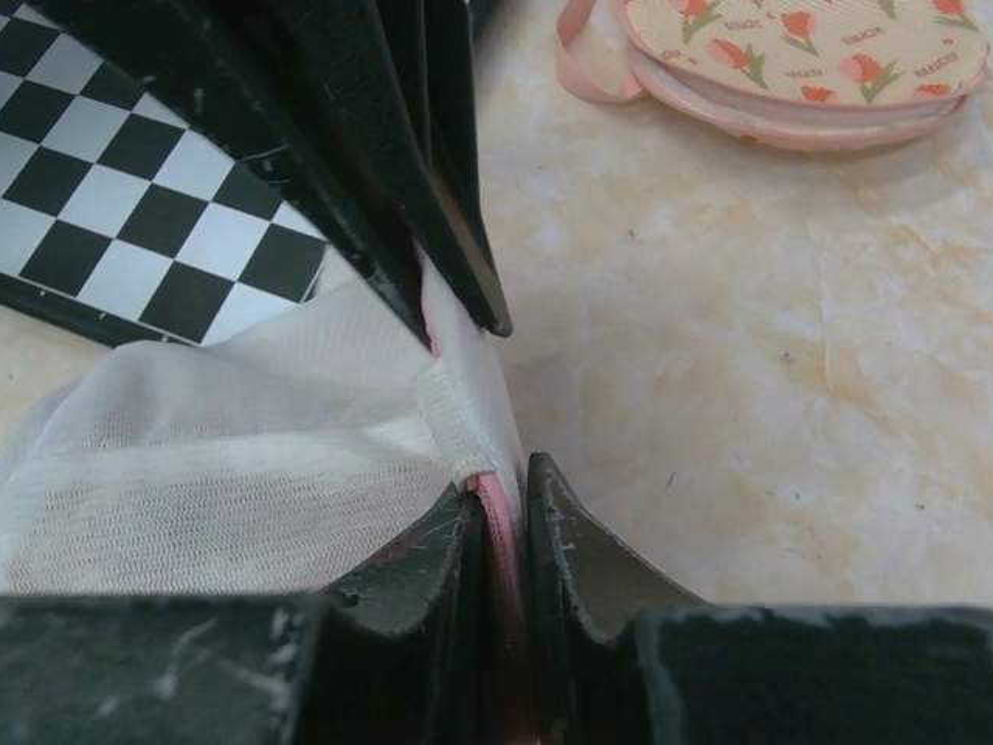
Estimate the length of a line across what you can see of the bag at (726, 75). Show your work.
Physical size ≈ 21.8 cm
Endpoints: (557, 75), (987, 75)
Size in the image = 987 - 557 = 430 px
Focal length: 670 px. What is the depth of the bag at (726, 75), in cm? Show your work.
Depth = focal length * physical size / size in the image = 670 * 21.8 / 430 = 34.0 cm
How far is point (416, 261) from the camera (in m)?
0.13
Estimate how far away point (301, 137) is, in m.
0.11
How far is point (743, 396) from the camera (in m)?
0.32
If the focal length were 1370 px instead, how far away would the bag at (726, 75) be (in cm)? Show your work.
Depth = focal length * physical size / size in the image = 1370 * 21.8 / 430 = 69.5 cm
